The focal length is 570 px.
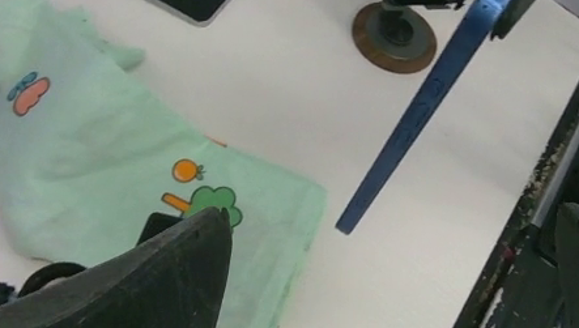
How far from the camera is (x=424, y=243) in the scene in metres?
0.485

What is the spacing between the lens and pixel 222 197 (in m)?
0.469

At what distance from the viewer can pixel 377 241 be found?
0.479 m

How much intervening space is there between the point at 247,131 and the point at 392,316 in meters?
0.201

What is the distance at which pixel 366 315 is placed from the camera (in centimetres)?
44.8

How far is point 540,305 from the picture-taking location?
47.1cm

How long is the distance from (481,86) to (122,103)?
0.358 m

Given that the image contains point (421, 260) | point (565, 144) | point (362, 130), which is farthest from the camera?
point (565, 144)

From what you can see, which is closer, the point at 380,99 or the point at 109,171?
the point at 109,171

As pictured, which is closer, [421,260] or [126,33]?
[421,260]

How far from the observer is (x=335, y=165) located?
50.7 centimetres

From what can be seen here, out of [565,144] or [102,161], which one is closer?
[102,161]

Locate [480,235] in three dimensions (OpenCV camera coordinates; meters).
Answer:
(0.174, 0.066, 0.498)

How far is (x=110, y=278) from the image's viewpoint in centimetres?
10.2

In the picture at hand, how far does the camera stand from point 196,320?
12.9cm

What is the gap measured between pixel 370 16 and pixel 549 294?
0.331 m

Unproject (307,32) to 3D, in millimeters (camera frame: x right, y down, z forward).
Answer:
(20, -134, 575)

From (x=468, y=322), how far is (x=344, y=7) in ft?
1.134

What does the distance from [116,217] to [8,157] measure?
0.083m

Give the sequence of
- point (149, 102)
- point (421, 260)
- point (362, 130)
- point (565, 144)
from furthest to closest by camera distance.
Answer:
point (565, 144)
point (362, 130)
point (421, 260)
point (149, 102)

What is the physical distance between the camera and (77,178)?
17.32 inches

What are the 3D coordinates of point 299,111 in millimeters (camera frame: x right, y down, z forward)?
(11, -48, 528)

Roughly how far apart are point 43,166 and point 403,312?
287 millimetres
